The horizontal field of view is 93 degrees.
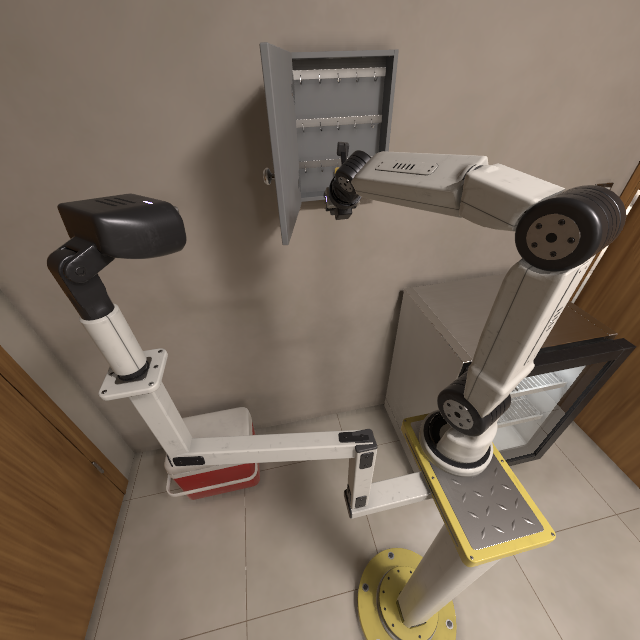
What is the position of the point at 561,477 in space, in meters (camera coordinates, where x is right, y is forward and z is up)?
(1.216, 1.533, -0.793)

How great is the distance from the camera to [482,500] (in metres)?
0.54

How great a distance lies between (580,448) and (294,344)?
1.65 m

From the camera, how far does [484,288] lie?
1307 mm

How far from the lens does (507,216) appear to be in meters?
0.34

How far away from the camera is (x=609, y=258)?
1449 mm

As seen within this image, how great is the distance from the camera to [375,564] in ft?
4.09

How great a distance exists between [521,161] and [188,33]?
112.9 centimetres

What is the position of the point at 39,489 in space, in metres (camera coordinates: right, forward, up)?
(-0.953, 1.034, -0.576)

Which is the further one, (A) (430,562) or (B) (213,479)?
(B) (213,479)

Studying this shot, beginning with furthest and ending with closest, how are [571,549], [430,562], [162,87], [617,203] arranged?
[571,549]
[162,87]
[430,562]
[617,203]

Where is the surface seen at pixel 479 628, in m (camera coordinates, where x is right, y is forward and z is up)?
(0.591, 1.128, -1.143)

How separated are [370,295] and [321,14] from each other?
0.91 meters

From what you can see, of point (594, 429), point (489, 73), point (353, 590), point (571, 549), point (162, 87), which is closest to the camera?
point (162, 87)

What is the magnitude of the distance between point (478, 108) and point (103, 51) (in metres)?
1.06

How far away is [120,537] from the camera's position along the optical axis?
1388mm

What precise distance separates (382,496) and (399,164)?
0.58 meters

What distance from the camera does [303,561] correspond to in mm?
1299

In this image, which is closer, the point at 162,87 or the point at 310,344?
the point at 162,87

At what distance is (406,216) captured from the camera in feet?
3.79

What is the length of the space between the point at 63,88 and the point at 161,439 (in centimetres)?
91.8

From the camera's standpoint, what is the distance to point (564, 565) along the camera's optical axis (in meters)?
1.26

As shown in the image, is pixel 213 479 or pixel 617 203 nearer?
pixel 617 203
